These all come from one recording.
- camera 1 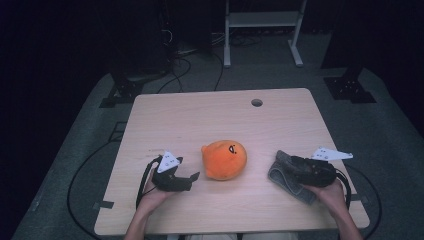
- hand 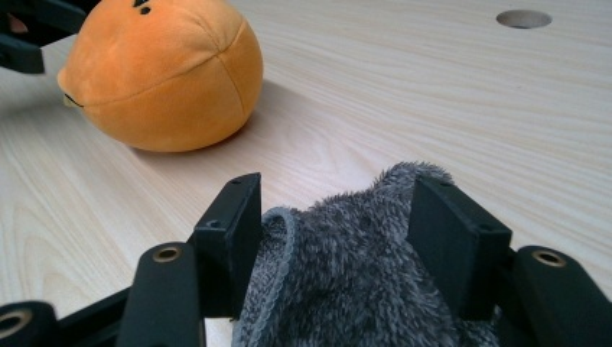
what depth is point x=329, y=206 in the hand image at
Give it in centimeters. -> 15.4cm
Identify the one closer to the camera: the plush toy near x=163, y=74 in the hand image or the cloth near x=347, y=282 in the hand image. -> the cloth
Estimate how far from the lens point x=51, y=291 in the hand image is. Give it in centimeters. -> 17.7cm
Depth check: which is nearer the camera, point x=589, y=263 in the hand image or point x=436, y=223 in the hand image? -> point x=436, y=223 in the hand image
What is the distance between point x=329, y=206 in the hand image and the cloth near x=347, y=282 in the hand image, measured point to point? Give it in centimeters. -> 5.6cm
